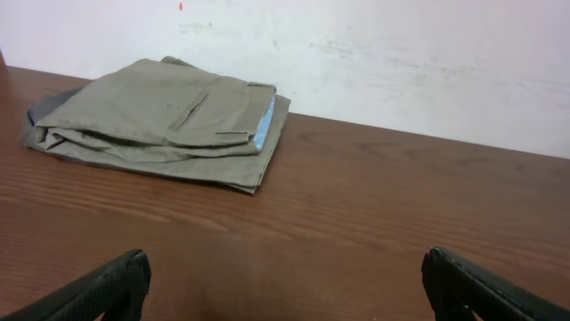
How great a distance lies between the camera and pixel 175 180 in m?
0.373

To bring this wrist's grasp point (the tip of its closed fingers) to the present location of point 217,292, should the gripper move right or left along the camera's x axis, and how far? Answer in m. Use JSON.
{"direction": "left", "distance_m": 0.061}

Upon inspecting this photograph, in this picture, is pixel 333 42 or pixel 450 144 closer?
pixel 333 42

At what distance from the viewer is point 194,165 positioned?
14.18 inches

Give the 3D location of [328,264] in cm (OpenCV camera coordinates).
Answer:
(4.2, 10.7, 30.0)

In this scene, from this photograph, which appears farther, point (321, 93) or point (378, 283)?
point (321, 93)

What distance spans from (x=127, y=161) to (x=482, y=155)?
0.646 metres

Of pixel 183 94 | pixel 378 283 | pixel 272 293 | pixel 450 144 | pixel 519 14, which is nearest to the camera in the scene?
pixel 272 293

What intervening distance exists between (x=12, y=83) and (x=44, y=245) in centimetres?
42.8

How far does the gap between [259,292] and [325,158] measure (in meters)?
0.264

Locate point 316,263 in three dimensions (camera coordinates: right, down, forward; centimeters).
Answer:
(3.0, 10.6, 29.9)

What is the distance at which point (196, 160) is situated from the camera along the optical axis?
0.366 metres

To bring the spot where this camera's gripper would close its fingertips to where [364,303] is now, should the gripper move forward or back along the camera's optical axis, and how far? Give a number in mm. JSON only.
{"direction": "forward", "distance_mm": 174}

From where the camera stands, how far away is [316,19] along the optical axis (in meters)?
0.506

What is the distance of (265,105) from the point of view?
0.477 metres

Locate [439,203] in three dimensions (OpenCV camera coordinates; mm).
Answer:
(225, 63, 425)

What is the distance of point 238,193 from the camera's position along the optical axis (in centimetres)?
37.2

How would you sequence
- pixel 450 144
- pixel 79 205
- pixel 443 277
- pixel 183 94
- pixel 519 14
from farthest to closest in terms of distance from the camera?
pixel 450 144
pixel 519 14
pixel 183 94
pixel 79 205
pixel 443 277

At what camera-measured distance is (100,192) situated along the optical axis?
333 millimetres

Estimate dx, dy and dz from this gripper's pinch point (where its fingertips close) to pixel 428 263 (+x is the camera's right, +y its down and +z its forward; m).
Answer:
(0.047, 0.000, -0.002)

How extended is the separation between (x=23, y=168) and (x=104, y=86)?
0.151 meters

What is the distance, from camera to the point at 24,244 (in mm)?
262

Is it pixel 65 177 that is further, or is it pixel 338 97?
pixel 338 97

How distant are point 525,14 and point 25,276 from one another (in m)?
0.766

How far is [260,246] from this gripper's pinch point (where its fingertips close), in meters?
0.220

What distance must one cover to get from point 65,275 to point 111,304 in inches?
9.08

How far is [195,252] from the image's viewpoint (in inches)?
11.25
